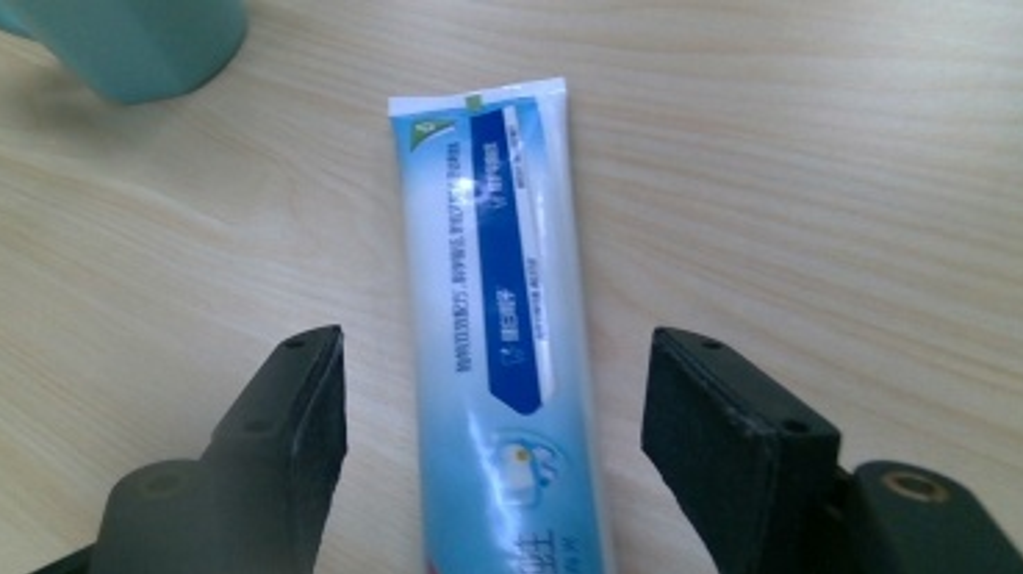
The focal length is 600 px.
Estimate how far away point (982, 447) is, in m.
0.135
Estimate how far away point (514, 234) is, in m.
0.152
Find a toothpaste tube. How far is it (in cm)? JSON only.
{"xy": [500, 375], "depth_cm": 13.1}
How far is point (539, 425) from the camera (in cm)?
12.4
